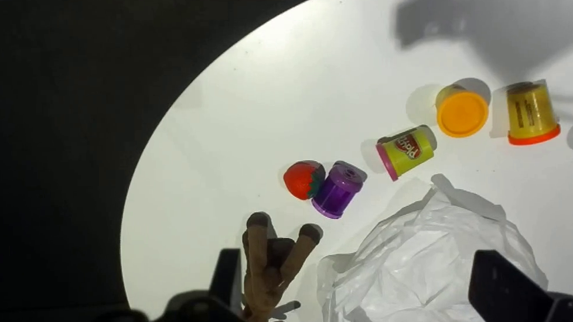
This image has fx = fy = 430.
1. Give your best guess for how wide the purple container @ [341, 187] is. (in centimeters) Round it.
Probably around 4 cm.
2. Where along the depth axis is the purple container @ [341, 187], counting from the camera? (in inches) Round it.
The depth is 21 in.
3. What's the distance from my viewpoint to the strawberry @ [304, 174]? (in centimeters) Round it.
The strawberry @ [304, 174] sits about 55 cm away.
